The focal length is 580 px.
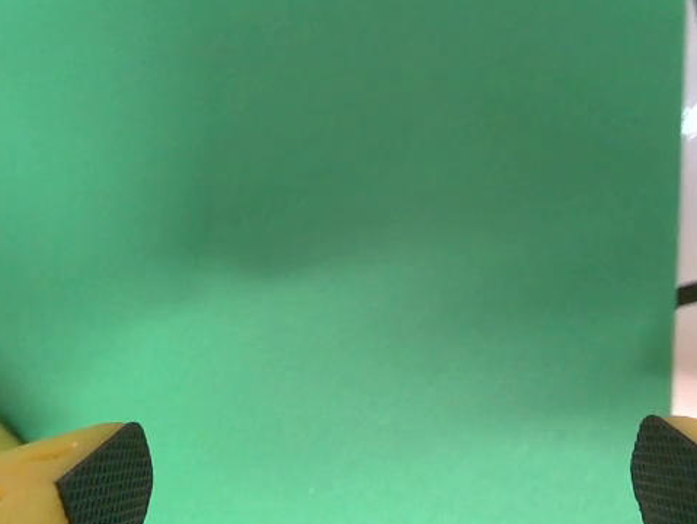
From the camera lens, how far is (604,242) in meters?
0.10

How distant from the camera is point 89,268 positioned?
0.454 ft

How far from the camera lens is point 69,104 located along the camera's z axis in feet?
0.42

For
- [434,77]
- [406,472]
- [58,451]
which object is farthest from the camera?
[406,472]

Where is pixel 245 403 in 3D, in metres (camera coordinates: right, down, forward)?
(-0.023, 0.032, 0.134)

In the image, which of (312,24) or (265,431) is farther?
(265,431)

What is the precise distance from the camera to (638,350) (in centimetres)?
10.5

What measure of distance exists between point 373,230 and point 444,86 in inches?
1.22

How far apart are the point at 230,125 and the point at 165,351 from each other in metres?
0.06

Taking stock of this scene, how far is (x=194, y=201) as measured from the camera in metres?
0.12

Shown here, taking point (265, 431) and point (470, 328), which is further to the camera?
point (265, 431)

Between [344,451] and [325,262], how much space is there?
0.04 meters

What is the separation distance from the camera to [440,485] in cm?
12.4

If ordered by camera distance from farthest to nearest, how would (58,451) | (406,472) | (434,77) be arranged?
(406,472), (434,77), (58,451)

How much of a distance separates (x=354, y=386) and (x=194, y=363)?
3.9cm

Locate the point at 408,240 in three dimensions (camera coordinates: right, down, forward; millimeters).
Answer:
(12, -4, 113)

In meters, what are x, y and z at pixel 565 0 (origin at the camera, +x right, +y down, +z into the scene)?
(0.037, -0.045, 0.094)

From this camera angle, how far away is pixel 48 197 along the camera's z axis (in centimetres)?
13.7

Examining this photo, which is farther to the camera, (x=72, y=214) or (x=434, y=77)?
(x=72, y=214)

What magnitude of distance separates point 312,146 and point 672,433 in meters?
0.08

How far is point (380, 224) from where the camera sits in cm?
11.4

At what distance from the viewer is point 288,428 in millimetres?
132

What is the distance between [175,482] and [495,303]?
0.09 metres
